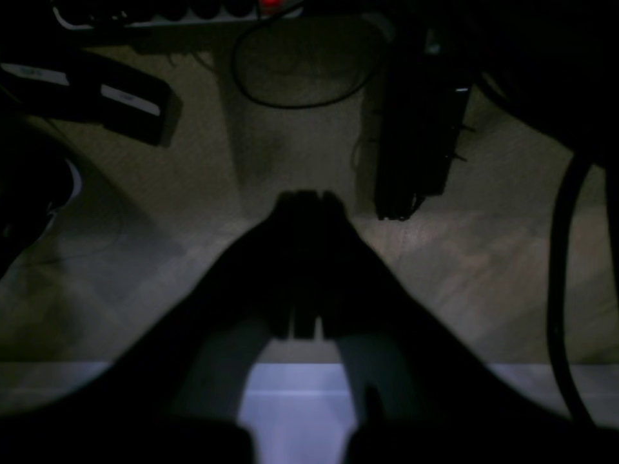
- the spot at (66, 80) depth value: 0.551m
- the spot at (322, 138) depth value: 0.676m
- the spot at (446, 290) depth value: 0.982m
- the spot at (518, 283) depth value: 0.965m
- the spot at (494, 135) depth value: 0.687m
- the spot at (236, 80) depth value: 0.607m
